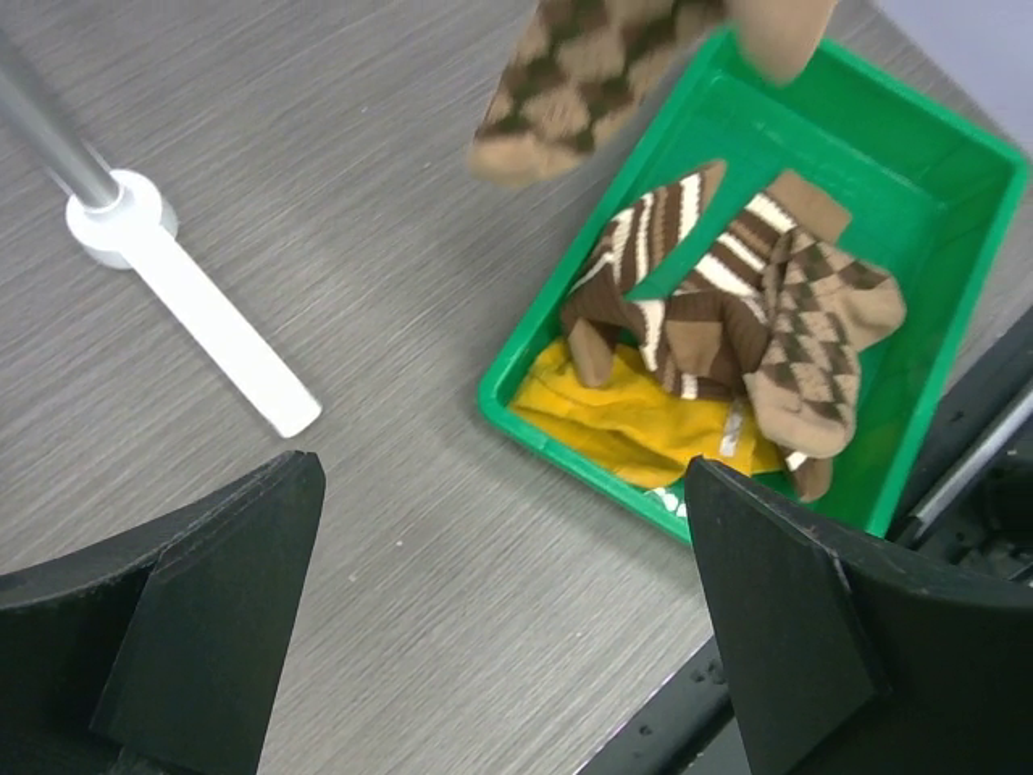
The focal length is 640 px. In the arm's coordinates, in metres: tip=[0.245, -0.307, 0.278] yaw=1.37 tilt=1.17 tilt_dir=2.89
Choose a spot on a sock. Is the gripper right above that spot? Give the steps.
Sock: at (836, 305)
Spot straight below the gripper: (466, 538)
Offset right in the picture ≈ 0.258 m
Offset up in the picture ≈ 0.157 m
Picture right, in the arm's axes = (cos(yaw), sin(yaw)) = (cos(1.37), sin(1.37)) = (0.199, 0.980)
Picture up, in the arm's axes = (-sin(yaw), cos(yaw)) = (-0.980, 0.199)
Move = offset right · picture right + offset up · picture up = 0.258 · (0.199, 0.980) + 0.157 · (-0.980, 0.199) = (-0.103, 0.284) m
Target = tip + move = (0.245, -0.307) + (-0.103, 0.284) = (0.142, -0.023) m
Length of the move = √((-0.103)² + 0.284²) = 0.302 m
Lined up (within 0.02 m)? 0.302 ≥ 0.02, so no
